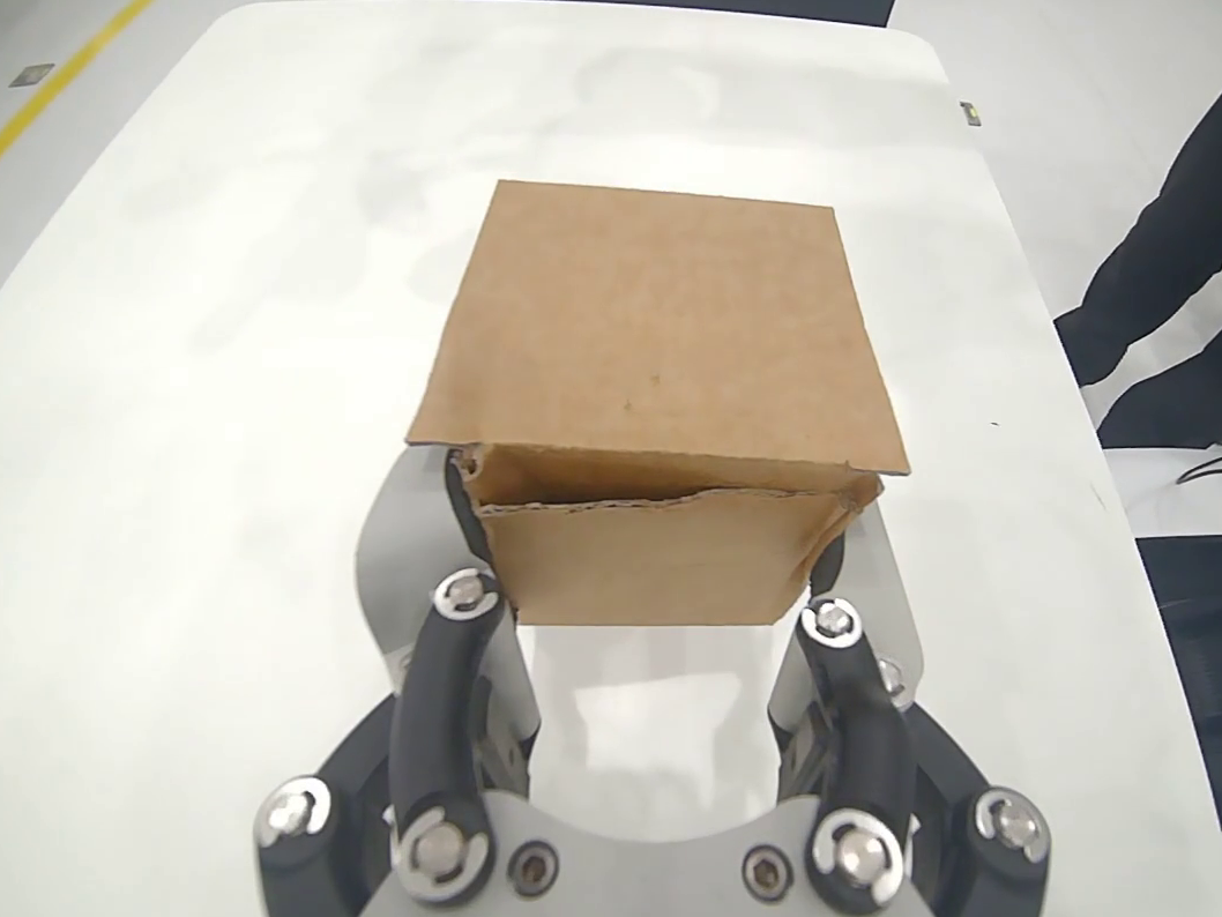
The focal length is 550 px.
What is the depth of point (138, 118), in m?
0.35
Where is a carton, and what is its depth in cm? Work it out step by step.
Location: (655, 387)
Edge pixels: (426, 396), (898, 429)
Size in pixels = √((898 − 426)² + (429 − 396)²) = 473 px
Actual size ≈ 8.0 cm
Depth = focal length × actual size / size in pixels = 550 × 8.0 / 473 = 9.3 cm
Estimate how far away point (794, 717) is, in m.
0.09
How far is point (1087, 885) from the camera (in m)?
0.18
